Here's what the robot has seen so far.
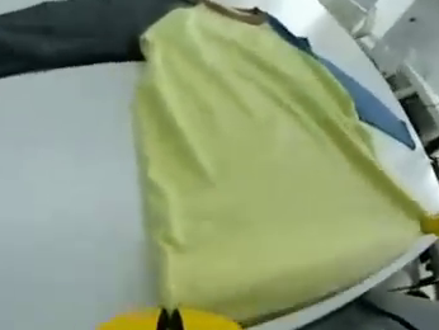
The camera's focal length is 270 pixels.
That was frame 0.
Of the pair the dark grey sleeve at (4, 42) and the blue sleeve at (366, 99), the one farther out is the blue sleeve.
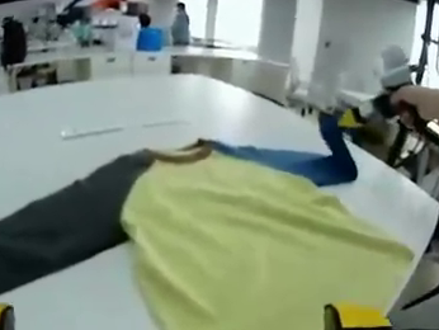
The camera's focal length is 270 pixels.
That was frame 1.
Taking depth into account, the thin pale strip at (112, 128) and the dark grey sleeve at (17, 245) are 365 millimeters apart.
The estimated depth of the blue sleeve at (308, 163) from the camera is 541 millimeters.
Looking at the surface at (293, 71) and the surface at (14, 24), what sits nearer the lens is the surface at (14, 24).
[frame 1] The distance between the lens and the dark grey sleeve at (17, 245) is 218 millimeters.
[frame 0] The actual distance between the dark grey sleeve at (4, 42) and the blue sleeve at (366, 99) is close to 546 millimeters.
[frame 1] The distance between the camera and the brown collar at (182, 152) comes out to 470 millimeters.
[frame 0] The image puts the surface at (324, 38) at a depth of 541 millimeters.
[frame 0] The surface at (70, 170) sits 147 millimeters from the camera.
